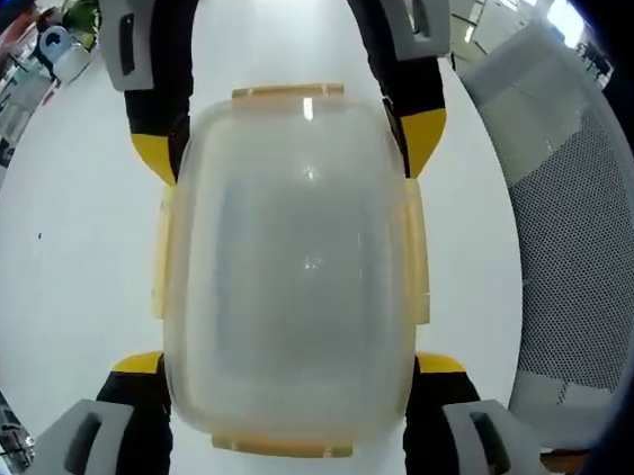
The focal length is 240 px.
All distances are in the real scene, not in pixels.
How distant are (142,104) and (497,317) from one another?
26.6cm

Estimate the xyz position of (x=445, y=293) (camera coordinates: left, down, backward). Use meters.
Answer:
(-0.096, 0.040, -0.155)

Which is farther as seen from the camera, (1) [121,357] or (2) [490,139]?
(2) [490,139]

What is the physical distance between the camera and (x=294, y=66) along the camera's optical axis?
0.210 m

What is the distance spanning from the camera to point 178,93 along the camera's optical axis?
0.072 meters

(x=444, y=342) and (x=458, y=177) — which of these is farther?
(x=458, y=177)

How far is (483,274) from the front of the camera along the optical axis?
15.9cm

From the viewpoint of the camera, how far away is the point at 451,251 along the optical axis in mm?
163

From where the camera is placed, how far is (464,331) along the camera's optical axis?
0.485 feet

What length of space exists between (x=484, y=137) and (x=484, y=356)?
21.3 cm

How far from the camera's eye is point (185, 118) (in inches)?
3.41

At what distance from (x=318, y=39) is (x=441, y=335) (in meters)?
0.343

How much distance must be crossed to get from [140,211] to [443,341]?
0.891 feet

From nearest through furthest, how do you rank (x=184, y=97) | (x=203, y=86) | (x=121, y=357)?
(x=184, y=97) → (x=121, y=357) → (x=203, y=86)

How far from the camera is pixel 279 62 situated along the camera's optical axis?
0.696 ft

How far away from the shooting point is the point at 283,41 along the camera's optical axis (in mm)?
226

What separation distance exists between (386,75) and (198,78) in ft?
0.828

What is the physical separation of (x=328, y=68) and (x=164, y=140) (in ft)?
0.672

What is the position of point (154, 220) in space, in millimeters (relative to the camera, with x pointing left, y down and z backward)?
(136, -16, -168)

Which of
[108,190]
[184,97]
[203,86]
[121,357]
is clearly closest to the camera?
[184,97]

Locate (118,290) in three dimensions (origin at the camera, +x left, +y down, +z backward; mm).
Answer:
(173, 46, -152)

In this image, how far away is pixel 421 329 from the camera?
14.9 centimetres

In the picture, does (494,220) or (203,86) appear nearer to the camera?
(494,220)
